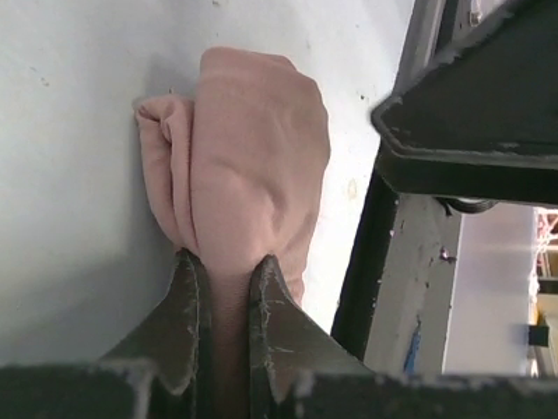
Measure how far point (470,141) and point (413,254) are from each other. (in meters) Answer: 0.221
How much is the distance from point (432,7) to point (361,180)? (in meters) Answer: 0.195
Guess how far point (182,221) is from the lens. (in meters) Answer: 0.133
